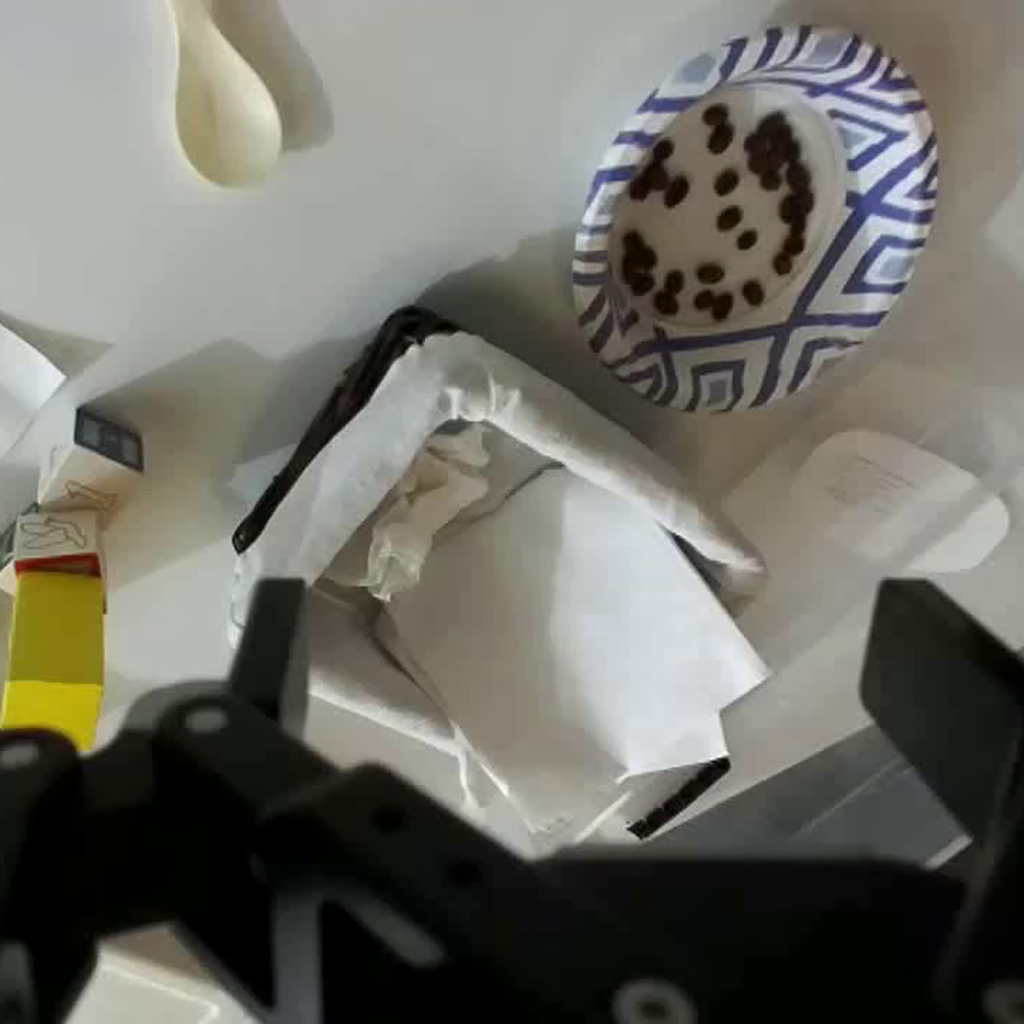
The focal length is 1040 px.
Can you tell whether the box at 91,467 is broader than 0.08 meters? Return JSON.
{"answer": false}
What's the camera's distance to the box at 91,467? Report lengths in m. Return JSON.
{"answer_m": 0.39}
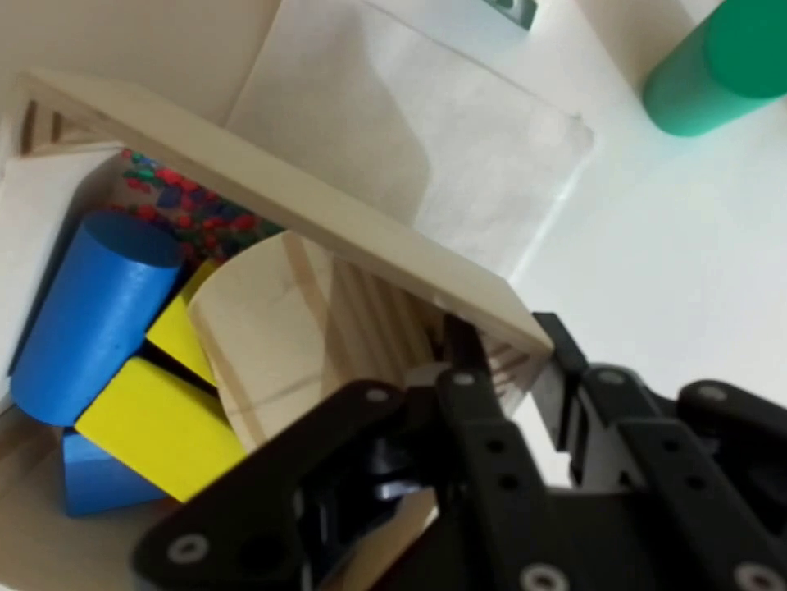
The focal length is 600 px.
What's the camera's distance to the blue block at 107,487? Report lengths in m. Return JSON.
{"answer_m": 0.21}
